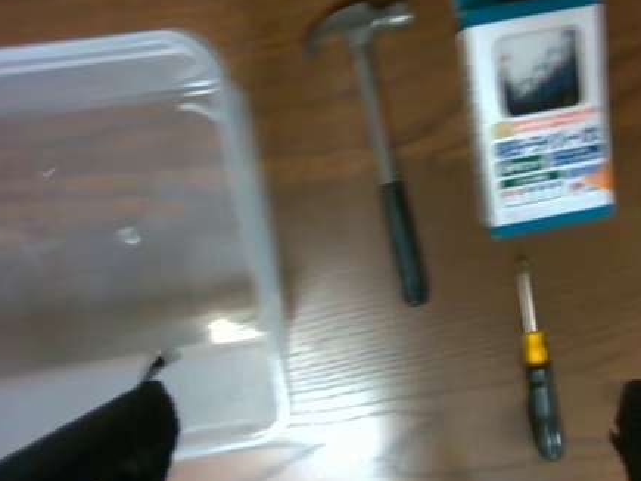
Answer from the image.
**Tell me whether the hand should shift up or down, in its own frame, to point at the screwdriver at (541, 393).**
down

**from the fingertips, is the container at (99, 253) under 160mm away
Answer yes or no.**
no

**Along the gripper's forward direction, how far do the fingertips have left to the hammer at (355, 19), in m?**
about 0.221m

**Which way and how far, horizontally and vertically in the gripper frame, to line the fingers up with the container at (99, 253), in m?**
0.183m to the left; 0.056m down

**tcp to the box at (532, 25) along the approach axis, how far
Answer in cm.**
about 22.1cm

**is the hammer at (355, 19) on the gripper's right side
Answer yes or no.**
no

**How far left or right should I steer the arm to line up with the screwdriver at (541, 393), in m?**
0.101m to the right

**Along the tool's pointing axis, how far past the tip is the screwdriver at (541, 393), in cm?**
about 18.4cm

